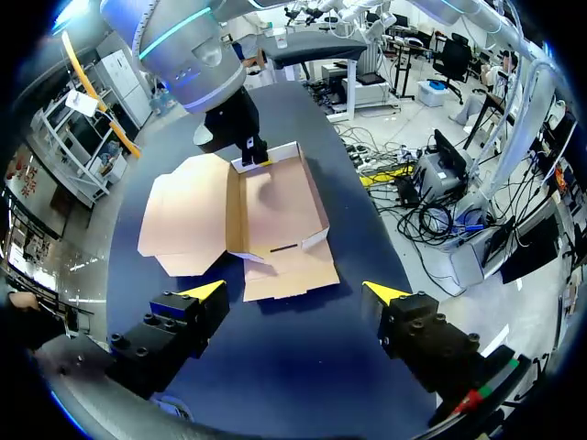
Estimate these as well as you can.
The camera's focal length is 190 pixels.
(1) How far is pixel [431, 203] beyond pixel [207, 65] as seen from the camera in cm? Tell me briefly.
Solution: Close to 78.9 centimetres.
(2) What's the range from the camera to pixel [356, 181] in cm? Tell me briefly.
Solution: 34.2 centimetres from the camera.
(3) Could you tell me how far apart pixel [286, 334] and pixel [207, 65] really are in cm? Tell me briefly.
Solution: I'd say 34.0 centimetres.
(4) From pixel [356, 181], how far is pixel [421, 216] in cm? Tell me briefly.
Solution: ~83.8 centimetres
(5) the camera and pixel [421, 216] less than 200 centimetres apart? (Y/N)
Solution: Y
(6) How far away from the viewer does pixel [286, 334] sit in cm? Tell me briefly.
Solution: 23.6 centimetres, roughly.
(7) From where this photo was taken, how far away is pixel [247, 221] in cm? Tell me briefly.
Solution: 33.1 centimetres or so.
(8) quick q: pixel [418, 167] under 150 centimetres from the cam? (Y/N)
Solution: Y
